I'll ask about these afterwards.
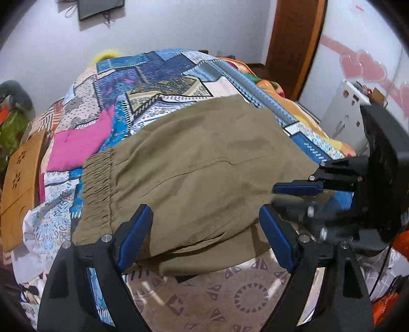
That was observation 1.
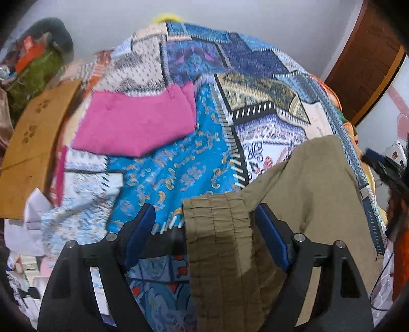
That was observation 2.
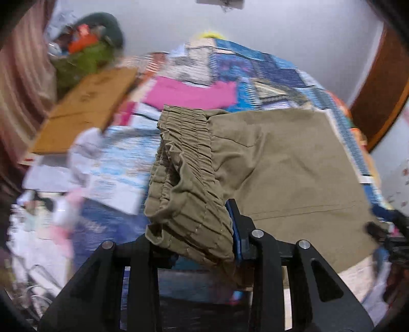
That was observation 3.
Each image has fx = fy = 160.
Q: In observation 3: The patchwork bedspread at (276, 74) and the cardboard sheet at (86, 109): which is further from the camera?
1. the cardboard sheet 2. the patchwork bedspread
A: 2
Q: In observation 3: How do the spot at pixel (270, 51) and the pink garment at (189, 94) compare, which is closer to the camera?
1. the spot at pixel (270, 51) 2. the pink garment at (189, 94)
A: 2
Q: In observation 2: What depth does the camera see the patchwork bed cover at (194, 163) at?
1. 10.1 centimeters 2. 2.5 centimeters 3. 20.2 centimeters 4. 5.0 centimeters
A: 3
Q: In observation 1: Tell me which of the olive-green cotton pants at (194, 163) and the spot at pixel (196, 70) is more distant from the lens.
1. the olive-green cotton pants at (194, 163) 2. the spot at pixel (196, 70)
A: 2
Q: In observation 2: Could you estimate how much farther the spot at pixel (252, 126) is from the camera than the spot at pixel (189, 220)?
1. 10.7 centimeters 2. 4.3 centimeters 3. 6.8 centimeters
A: 1
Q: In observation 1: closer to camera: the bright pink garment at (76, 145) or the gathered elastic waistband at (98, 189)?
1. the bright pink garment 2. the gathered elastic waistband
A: 2
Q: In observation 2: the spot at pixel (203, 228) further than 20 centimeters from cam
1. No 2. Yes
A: 1
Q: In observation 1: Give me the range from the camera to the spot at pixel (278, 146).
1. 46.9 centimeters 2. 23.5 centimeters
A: 2
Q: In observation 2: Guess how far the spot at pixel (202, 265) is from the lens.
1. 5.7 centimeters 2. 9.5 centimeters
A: 2
